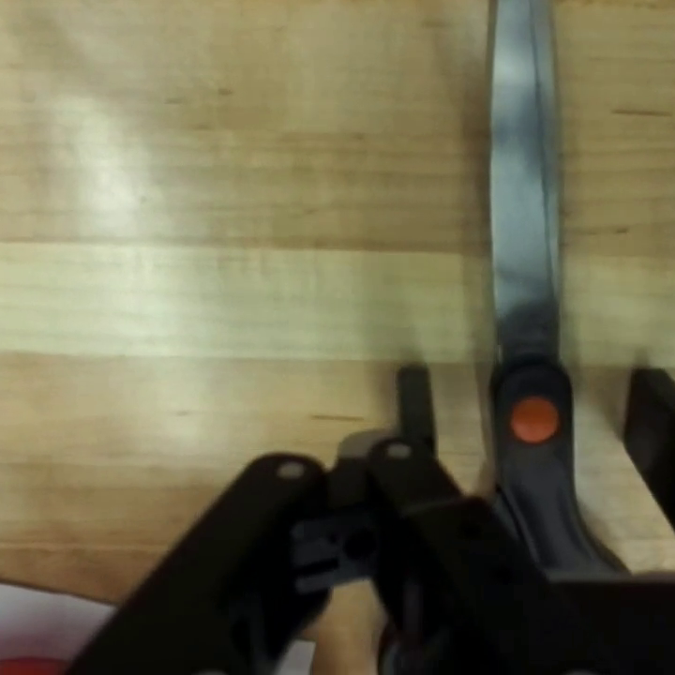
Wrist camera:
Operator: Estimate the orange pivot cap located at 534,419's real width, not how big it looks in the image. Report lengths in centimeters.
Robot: Approx. 1.1 cm.
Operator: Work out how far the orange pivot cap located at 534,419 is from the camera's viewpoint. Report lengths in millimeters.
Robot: Approx. 153 mm.
